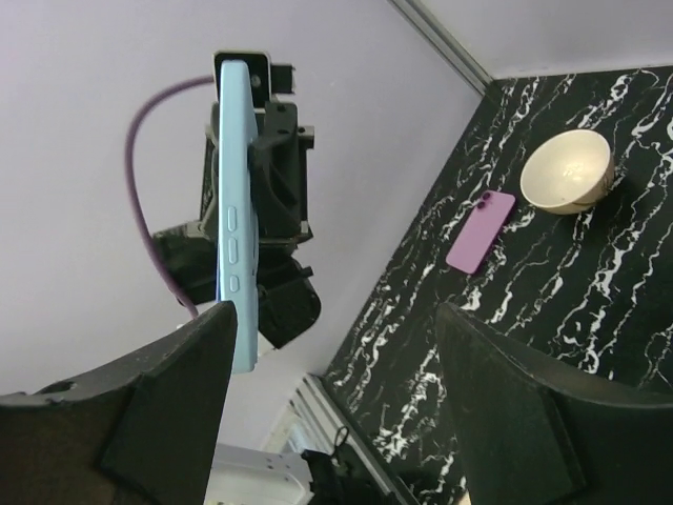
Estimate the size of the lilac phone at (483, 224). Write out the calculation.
Real size ≈ 14.7 cm
Endpoints: (457, 269), (502, 192)
Size in pixels = √((502 − 457)² + (269 − 192)²) = 89 px
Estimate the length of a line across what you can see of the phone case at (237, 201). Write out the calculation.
Real size ≈ 14.3 cm
Endpoints: (237, 61), (237, 372)
Size in pixels = 372 − 61 = 311 px
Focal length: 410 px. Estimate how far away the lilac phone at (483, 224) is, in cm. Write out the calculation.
Distance from the camera = focal length × real size ÷ size in pixels = 410 × 14.7 ÷ 89 = 67.7 cm
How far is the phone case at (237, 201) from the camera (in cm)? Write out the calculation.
Distance from the camera = focal length × real size ÷ size in pixels = 410 × 14.3 ÷ 311 = 18.9 cm
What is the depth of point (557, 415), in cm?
6.5
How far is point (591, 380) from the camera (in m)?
0.078
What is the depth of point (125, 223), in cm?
66.4
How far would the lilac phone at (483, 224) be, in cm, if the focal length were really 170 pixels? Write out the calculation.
Distance from the camera = focal length × real size ÷ size in pixels = 170 × 14.7 ÷ 89 = 28.1 cm
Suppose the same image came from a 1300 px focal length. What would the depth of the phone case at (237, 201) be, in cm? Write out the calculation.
Distance from the camera = focal length × real size ÷ size in pixels = 1300 × 14.3 ÷ 311 = 59.8 cm
